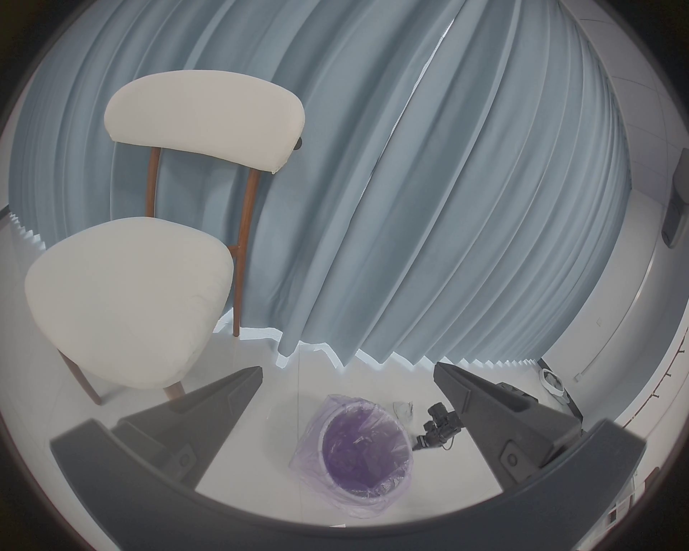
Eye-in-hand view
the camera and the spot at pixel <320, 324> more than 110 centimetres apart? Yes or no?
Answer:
no
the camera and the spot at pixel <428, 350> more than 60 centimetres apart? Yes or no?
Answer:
yes
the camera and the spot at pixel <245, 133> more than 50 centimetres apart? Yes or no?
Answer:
no
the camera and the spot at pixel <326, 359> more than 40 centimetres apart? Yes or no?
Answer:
yes
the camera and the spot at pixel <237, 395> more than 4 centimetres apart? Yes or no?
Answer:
yes
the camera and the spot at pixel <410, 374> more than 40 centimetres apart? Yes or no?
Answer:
yes
